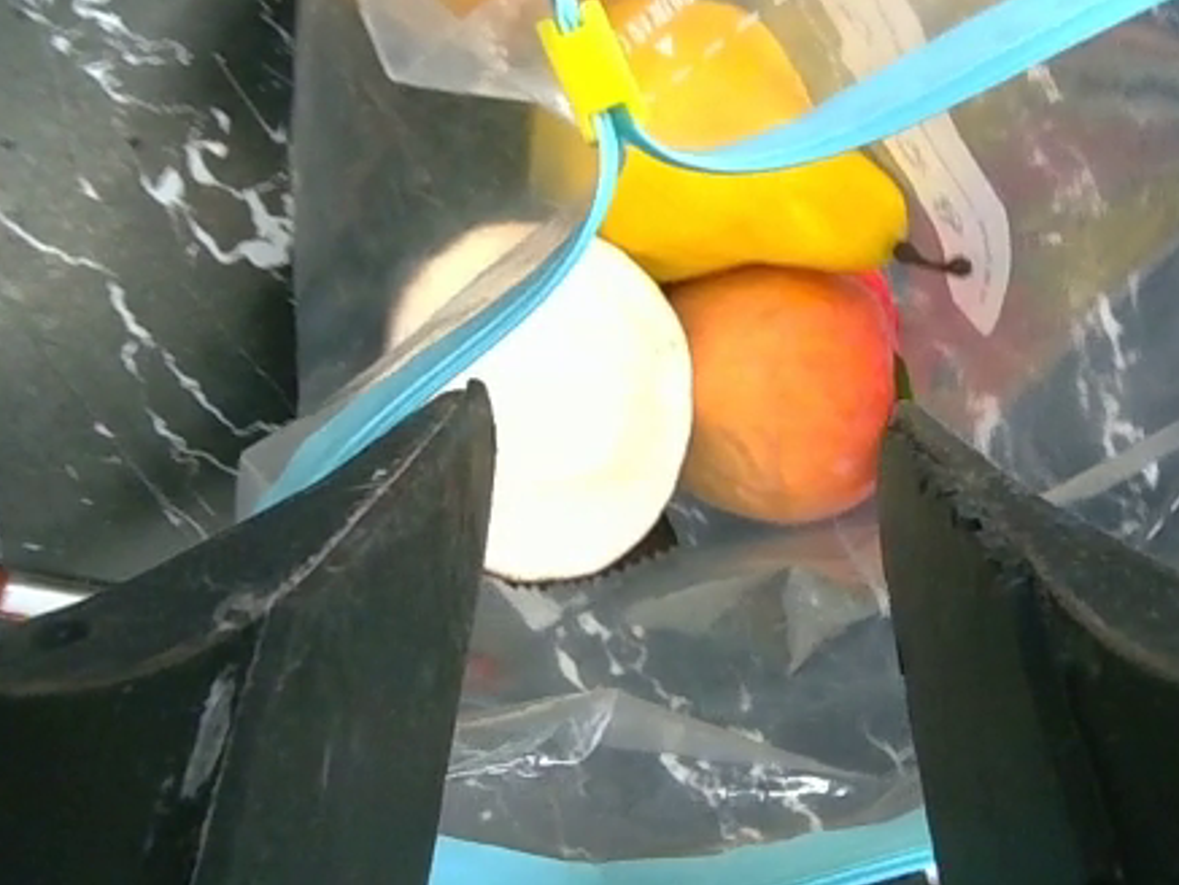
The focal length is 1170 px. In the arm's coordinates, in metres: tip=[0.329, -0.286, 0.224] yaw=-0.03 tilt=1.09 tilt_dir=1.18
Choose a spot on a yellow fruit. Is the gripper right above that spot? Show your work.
Yellow fruit: pixel (754, 217)
Where the gripper would land: (261, 406)
Offset right in the image ≈ 0.074 m
Offset up in the image ≈ 0.043 m
Image right, in the arm's axes = (cos(yaw), sin(yaw)) = (cos(-0.03), sin(-0.03)) = (1.000, -0.030)
Image up, in the arm's axes = (-sin(yaw), cos(yaw)) = (0.030, 1.000)
Move = offset right × image right + offset up × image up = 0.074 × (1.000, -0.030) + 0.043 × (0.030, 1.000) = (0.075, 0.041) m
Target = tip + move = (0.329, -0.286) + (0.075, 0.041) = (0.404, -0.245) m
Distance to move = √(0.075² + 0.041²) = 0.085 m
Lined up (within 0.02 m)? 0.085 ≥ 0.02, so no
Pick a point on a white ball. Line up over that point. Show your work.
White ball: pixel (586, 400)
Where the gripper would land: (261, 406)
Offset right in the image ≈ 0.040 m
Offset up in the image ≈ 0.002 m
Image right, in the arm's axes = (cos(yaw), sin(yaw)) = (cos(-0.03), sin(-0.03)) = (1.000, -0.030)
Image up, in the arm's axes = (-sin(yaw), cos(yaw)) = (0.030, 1.000)
Move = offset right × image right + offset up × image up = 0.040 × (1.000, -0.030) + 0.002 × (0.030, 1.000) = (0.040, 0.001) m
Target = tip + move = (0.329, -0.286) + (0.040, 0.001) = (0.369, -0.285) m
Distance to move = √(0.040² + 0.001²) = 0.040 m
Lined up before moving (within 0.02 m)? 0.040 ≥ 0.02, so no
